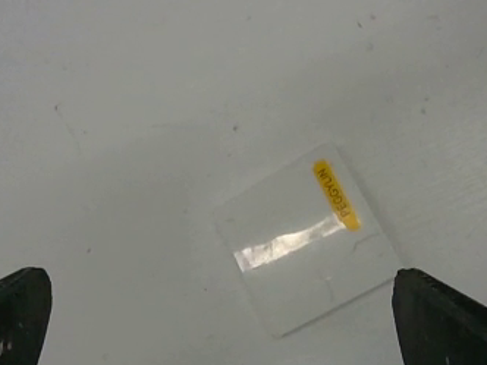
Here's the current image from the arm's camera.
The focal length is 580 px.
TCP to the white square at (307, 244) along tool axis = 9.8 cm
the white square at (307, 244) horizontal side vs hand = Right
